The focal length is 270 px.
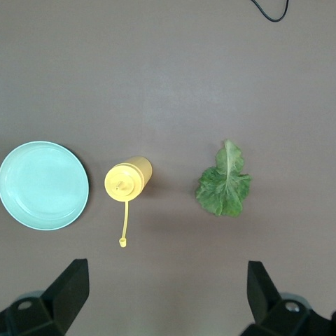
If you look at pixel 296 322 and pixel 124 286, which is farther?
pixel 124 286

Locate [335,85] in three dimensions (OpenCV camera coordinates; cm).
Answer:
(36.3, -17.8, 55.7)

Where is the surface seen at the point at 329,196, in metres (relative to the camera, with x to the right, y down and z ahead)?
(0.367, 0.065, 0.587)

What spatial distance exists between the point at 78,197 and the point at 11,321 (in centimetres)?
53.8

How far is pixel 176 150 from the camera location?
0.601 m

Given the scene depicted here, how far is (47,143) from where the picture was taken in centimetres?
59.9

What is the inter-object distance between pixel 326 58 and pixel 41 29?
61.0cm

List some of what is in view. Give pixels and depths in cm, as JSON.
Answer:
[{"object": "lettuce", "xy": [223, 185], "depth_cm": 58.4}]

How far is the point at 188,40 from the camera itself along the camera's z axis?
1.870 ft

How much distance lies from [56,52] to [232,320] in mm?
735

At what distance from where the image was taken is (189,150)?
599 mm

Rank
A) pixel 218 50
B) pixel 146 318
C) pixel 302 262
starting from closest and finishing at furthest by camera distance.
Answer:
pixel 218 50, pixel 302 262, pixel 146 318

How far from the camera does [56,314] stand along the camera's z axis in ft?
0.390

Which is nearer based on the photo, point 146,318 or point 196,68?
point 196,68

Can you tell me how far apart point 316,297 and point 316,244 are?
0.133 metres

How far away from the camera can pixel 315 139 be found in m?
0.575

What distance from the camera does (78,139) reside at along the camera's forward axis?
0.615 meters

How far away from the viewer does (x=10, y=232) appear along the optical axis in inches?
25.82
